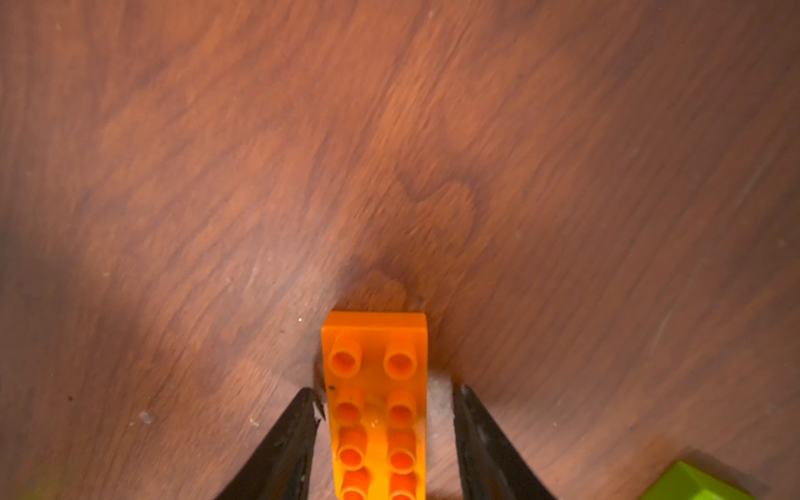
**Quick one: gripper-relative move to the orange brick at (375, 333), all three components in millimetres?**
5 mm to the left, 32 mm up, 2 mm back

